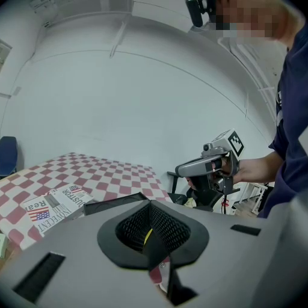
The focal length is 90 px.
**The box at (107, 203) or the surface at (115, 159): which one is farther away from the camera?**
the surface at (115, 159)

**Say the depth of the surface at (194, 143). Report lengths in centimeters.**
118.5 centimeters

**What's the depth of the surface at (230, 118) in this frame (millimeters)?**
1277 millimeters

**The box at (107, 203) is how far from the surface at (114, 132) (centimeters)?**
82.8 centimeters

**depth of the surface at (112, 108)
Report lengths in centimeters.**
88.3 centimeters

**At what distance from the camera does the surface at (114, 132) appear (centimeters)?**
93.8 centimeters

